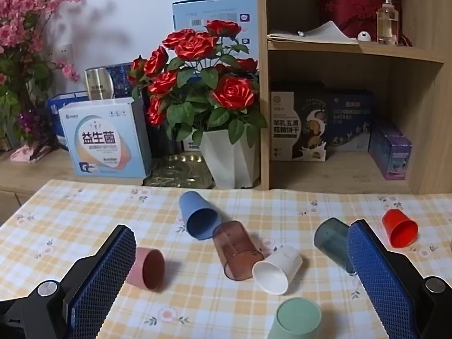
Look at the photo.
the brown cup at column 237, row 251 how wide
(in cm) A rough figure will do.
about 6 cm
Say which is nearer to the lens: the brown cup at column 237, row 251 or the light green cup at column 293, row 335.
the light green cup
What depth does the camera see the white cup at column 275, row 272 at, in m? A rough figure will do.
about 0.44 m
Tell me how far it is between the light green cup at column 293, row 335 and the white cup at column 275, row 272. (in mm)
about 179 mm
